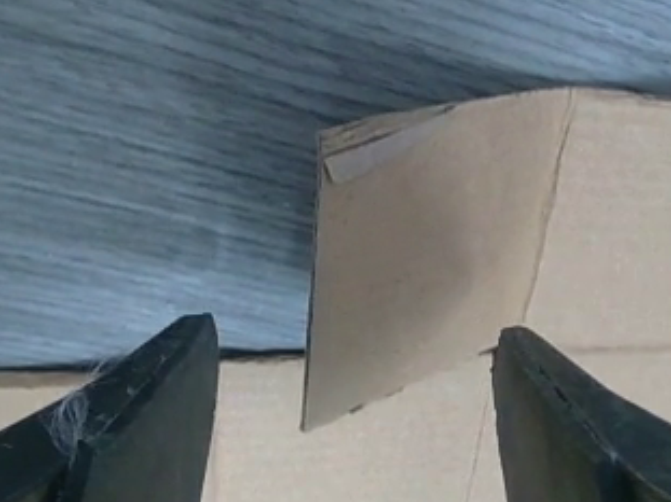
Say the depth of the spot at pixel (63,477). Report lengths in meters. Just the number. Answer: 0.081
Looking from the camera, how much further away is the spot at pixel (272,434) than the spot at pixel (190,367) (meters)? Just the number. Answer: 0.055
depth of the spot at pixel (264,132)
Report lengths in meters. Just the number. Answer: 0.154
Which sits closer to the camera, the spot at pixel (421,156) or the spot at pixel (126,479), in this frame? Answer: spot at pixel (126,479)
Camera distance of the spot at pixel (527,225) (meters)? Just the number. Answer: 0.169
